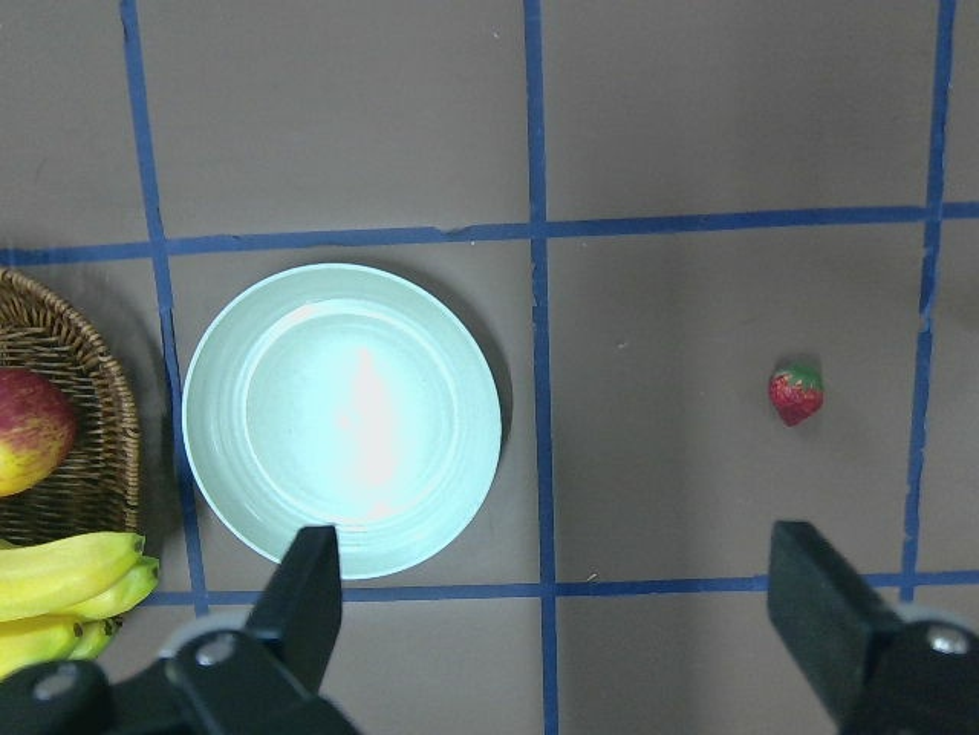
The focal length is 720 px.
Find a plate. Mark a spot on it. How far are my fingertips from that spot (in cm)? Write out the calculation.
Where the fingertips would meet: pixel (553, 539), depth ≈ 15.9 cm
Plate: pixel (341, 401), depth ≈ 45.5 cm
Forward = object depth − fingertip depth = 45.5 − 15.9 = 29.6 cm
Right of the fingertips ≈ -11.3 cm
Down from the fingertips ≈ -1.5 cm
Straight-line distance = √(forward² + right² + down²) = √(29.6² + (-11.3)² + (-1.5)²) = 31.7 cm
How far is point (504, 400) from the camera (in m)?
0.460
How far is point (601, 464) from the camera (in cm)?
46.6
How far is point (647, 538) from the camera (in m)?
0.474
